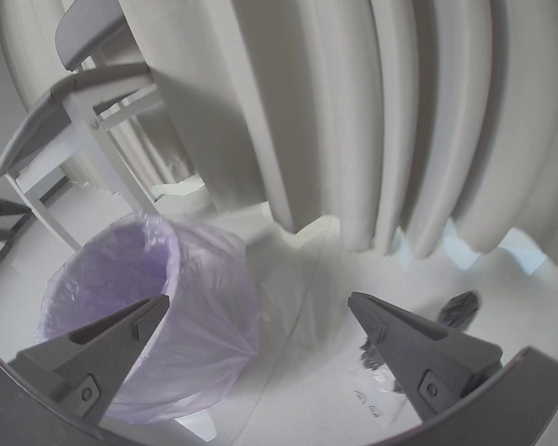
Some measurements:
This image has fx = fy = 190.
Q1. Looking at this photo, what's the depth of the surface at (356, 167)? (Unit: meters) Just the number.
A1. 0.255

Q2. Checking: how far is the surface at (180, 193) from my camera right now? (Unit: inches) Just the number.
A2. 28.9

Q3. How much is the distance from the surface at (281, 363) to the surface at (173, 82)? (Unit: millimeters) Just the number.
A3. 541

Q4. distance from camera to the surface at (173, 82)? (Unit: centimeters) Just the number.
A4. 28.5

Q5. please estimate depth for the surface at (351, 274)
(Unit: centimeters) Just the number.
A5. 37.5

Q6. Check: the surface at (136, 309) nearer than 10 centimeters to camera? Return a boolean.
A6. True

